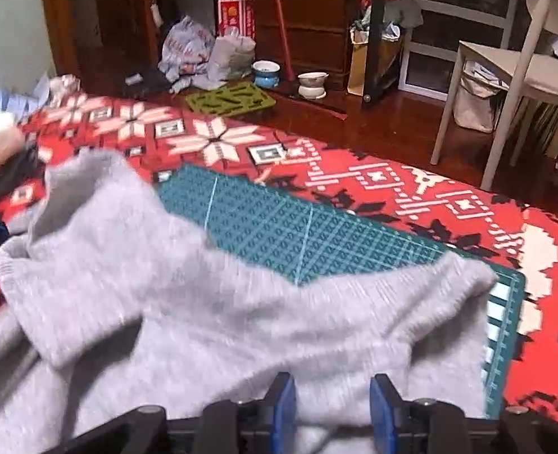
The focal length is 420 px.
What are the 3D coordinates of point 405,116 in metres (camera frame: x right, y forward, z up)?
(0.500, 1.598, 0.459)

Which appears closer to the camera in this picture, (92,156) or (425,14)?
(92,156)

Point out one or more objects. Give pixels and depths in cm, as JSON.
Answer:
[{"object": "green cutting mat", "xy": [290, 232], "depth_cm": 29.8}]

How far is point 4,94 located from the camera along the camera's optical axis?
1.239 m

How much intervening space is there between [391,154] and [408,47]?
68.4 centimetres

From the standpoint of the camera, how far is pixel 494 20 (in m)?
1.414

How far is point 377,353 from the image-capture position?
169mm

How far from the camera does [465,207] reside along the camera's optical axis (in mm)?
320

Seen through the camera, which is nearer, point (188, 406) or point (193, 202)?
point (188, 406)

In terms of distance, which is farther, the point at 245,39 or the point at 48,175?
the point at 245,39

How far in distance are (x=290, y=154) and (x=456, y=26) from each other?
5.162 feet

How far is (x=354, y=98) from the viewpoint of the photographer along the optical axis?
1711 mm

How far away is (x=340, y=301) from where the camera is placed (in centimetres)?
19.9

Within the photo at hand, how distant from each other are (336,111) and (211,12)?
3.906 feet

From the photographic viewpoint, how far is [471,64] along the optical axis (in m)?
1.498

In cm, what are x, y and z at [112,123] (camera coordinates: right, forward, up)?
(-20.1, 46.5, 12.8)

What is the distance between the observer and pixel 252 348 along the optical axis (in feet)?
0.606

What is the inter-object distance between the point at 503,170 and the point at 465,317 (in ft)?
4.245
